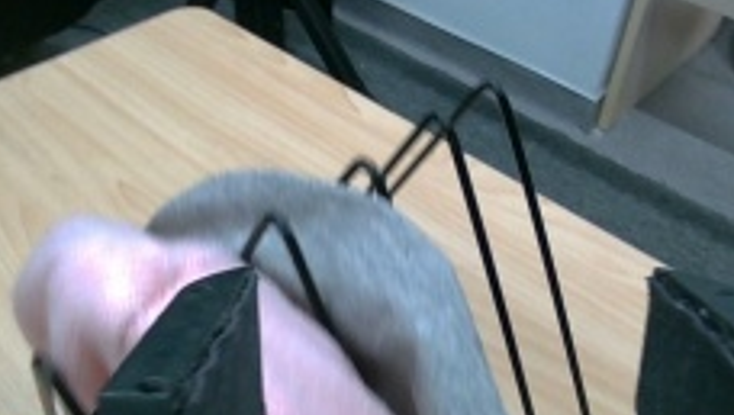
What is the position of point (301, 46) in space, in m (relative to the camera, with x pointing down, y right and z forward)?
(-0.389, -0.159, 1.758)

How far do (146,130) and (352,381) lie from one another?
0.384 metres

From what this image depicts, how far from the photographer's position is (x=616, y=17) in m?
1.355

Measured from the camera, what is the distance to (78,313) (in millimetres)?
135

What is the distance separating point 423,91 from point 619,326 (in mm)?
1287

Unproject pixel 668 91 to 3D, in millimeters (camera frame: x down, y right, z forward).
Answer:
(-267, 700, 1626)

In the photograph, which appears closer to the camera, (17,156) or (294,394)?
(294,394)

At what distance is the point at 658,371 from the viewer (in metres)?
0.094

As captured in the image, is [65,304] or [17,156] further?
[17,156]

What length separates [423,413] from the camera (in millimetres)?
163

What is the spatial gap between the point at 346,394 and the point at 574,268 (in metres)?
0.288

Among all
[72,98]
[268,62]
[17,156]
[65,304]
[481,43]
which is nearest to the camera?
[65,304]

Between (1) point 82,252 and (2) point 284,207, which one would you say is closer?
(1) point 82,252

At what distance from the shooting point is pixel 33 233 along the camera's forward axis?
42.1cm

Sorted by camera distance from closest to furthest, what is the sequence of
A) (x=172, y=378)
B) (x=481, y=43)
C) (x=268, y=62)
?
(x=172, y=378) → (x=268, y=62) → (x=481, y=43)

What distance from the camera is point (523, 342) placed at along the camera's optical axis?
368mm

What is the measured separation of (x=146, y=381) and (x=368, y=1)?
177.7 centimetres

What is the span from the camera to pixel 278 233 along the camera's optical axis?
194 mm

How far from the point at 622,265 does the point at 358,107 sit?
0.729 feet

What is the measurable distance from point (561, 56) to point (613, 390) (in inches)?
48.76

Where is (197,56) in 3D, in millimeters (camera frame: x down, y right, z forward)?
(-118, -133, 569)

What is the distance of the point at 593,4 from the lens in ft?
4.512

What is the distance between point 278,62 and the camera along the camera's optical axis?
1.854ft
